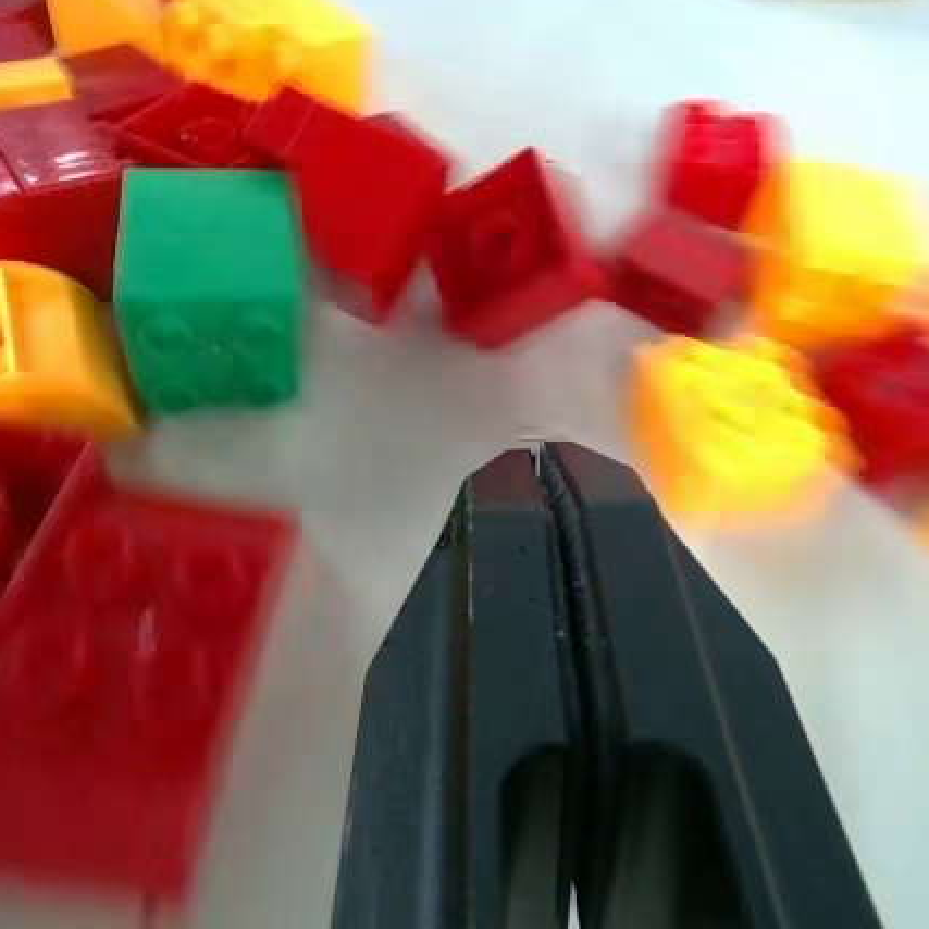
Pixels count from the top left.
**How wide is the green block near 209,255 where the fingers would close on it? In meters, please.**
0.031 m

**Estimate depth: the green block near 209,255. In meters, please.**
0.157 m

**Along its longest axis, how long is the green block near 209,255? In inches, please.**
1.8 in

